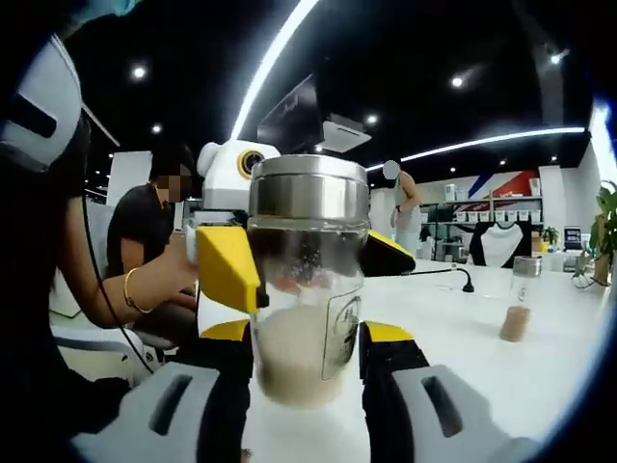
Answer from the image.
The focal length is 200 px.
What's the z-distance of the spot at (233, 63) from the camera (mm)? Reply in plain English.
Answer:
From the lens, the spot at (233, 63) is about 1829 millimeters away.
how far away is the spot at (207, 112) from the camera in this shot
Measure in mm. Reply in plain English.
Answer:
Seen from the camera, the spot at (207, 112) lies at a depth of 2890 millimeters.
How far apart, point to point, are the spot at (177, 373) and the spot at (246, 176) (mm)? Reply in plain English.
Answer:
A string stretched from the spot at (177, 373) to the spot at (246, 176) would measure 147 millimeters.
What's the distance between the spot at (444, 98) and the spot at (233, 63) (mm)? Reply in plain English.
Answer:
The distance from the spot at (444, 98) to the spot at (233, 63) is 3017 millimeters.
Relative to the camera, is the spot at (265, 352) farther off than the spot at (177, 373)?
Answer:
Yes.
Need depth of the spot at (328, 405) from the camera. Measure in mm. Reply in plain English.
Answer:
Relative to the camera, the spot at (328, 405) sits at a depth of 127 millimeters.
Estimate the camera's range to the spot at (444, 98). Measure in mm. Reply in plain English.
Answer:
The distance from the camera to the spot at (444, 98) comes out to 2036 millimeters.
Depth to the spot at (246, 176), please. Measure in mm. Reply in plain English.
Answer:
The z-distance from the camera to the spot at (246, 176) is 160 millimeters.
